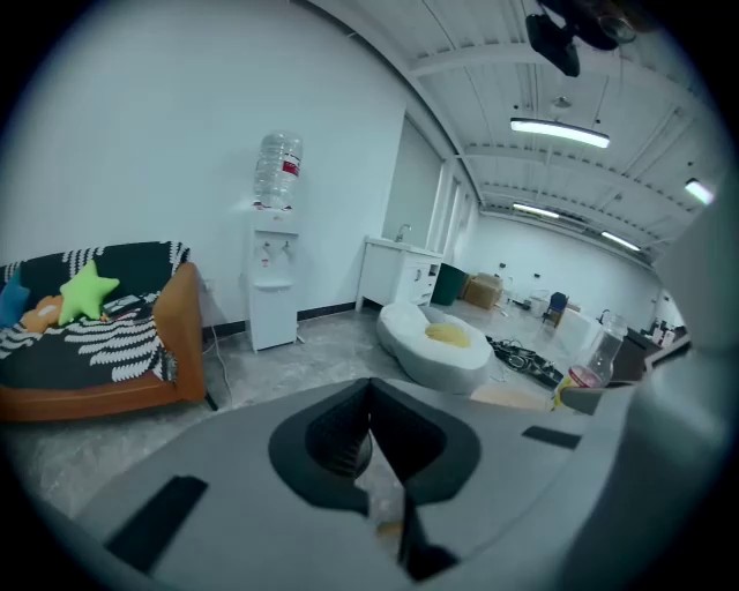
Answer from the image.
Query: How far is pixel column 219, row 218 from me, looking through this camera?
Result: 0.77 meters
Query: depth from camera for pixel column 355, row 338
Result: 1.35 meters
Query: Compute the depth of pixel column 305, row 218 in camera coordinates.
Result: 1.17 meters
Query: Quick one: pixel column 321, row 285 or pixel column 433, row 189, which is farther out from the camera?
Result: Pixel column 433, row 189
